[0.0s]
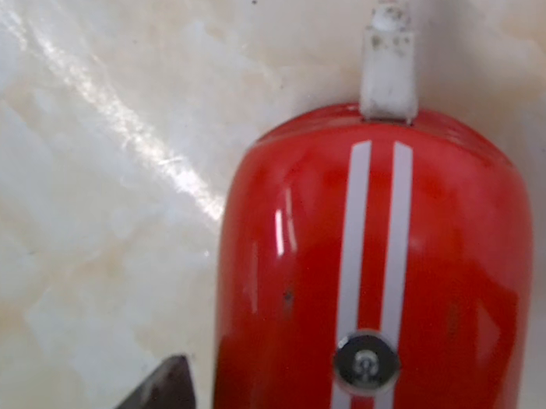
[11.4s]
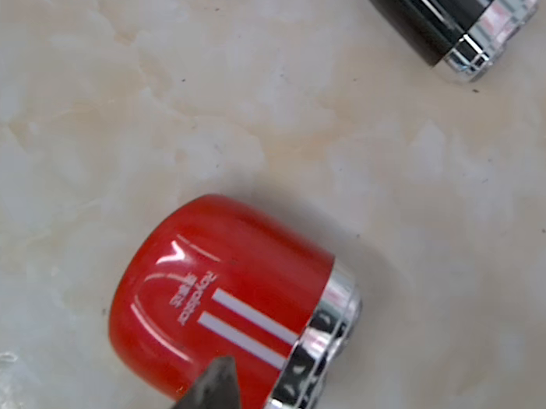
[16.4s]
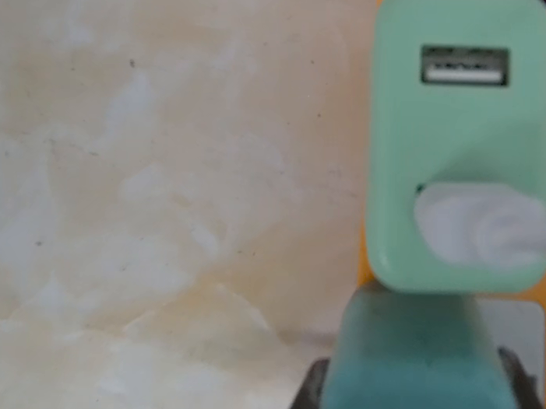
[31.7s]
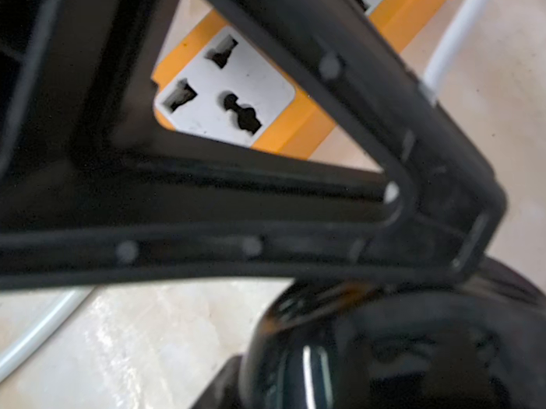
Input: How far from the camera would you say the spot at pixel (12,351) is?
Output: From the look of it, the spot at pixel (12,351) is 0.218 meters from the camera.
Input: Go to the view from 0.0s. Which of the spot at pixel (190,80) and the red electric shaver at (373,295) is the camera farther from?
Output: Of the spot at pixel (190,80) and the red electric shaver at (373,295), the camera is farther from the spot at pixel (190,80).
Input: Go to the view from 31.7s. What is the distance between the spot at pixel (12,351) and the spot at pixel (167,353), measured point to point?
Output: distance from the spot at pixel (12,351) to the spot at pixel (167,353) is roughly 0.052 meters
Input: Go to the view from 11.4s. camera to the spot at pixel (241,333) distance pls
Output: From the lens, the spot at pixel (241,333) is about 0.170 meters away.
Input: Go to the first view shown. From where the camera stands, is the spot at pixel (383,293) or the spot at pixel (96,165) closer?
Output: In the depth comparison of the spot at pixel (383,293) and the spot at pixel (96,165), the closer one is the spot at pixel (383,293).
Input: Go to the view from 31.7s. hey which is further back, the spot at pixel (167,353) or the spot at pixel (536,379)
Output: Of the spot at pixel (167,353) and the spot at pixel (536,379), the one sitting further away is the spot at pixel (167,353).
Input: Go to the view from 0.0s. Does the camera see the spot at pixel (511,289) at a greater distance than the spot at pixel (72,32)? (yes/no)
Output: no
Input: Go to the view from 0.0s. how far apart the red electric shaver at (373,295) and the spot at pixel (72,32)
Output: A string stretched from the red electric shaver at (373,295) to the spot at pixel (72,32) would measure 0.080 meters.
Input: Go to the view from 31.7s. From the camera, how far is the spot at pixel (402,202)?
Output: The spot at pixel (402,202) is at a depth of 0.071 meters.
